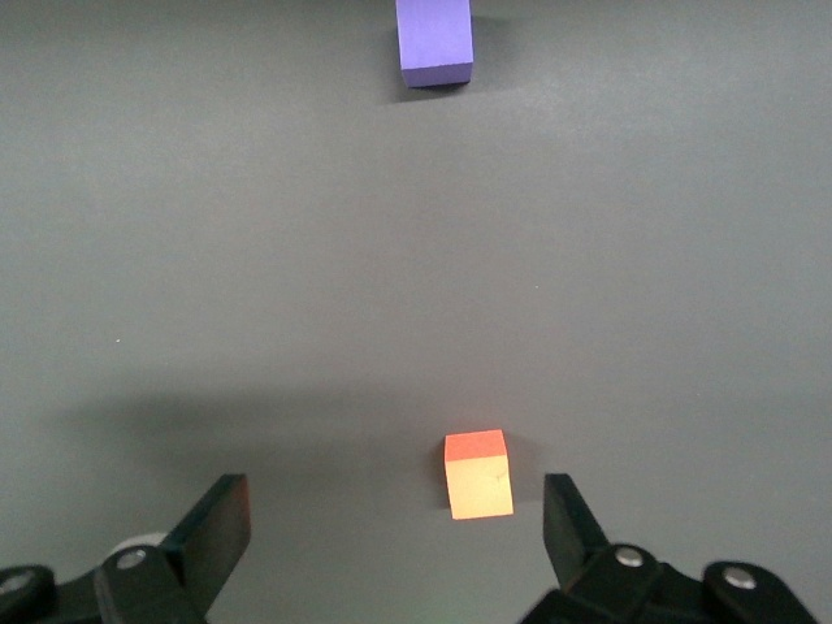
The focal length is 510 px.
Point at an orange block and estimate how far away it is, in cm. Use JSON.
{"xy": [476, 475], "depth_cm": 48.5}
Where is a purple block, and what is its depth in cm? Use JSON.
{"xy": [432, 39], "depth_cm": 41.9}
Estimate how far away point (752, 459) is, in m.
0.524
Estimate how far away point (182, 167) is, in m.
0.505
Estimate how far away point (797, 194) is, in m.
0.474
